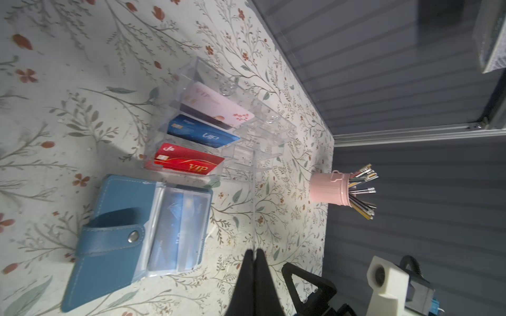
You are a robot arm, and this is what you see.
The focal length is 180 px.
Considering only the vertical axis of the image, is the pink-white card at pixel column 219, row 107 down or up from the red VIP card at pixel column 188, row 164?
up
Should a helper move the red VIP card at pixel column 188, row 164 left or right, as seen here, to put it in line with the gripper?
right
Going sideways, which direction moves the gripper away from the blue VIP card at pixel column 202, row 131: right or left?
right
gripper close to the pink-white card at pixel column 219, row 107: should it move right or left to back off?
right
